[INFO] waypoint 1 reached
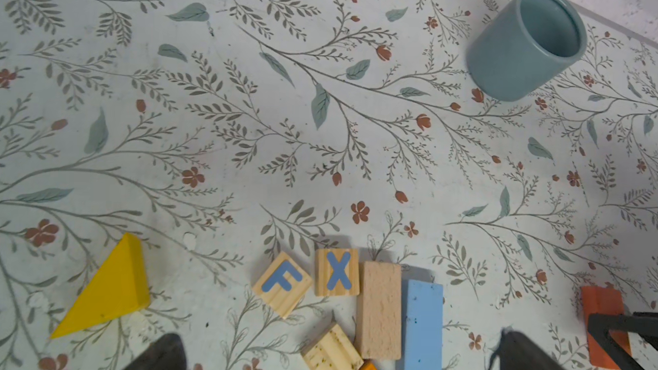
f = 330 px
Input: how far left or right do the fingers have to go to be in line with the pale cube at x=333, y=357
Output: 0.7 cm to the left, roughly.
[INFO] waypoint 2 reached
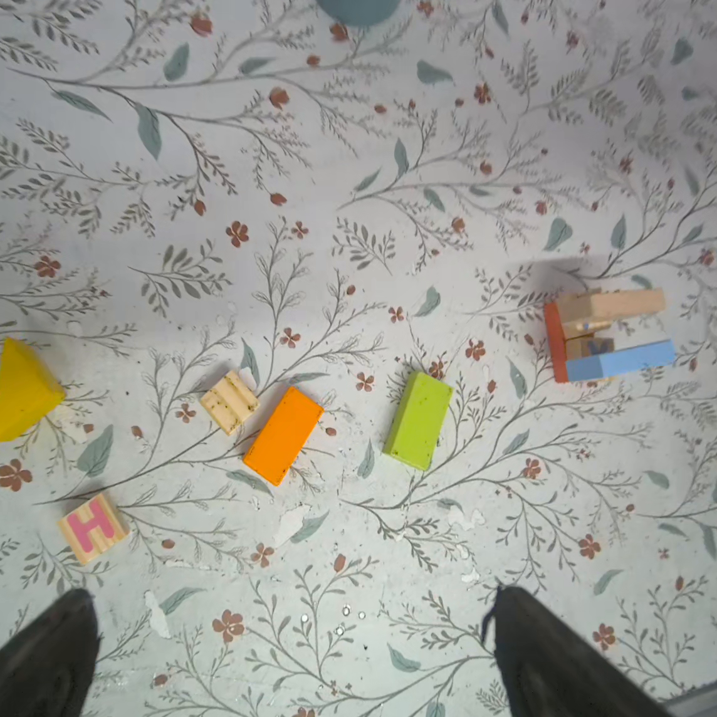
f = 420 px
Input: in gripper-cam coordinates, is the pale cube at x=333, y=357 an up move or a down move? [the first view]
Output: Shift down.
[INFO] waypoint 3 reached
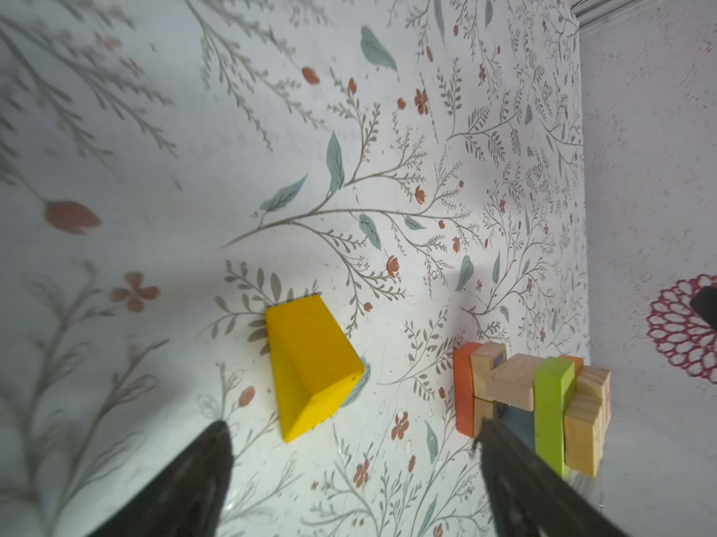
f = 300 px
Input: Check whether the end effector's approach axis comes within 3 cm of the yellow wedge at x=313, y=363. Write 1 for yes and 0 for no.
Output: 1
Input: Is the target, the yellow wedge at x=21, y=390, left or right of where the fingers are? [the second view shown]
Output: Left, that's it.
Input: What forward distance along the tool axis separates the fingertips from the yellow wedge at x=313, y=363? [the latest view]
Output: 3.0 cm.
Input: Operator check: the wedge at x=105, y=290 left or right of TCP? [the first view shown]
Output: left
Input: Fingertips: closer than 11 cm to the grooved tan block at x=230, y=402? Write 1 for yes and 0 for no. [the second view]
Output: 0
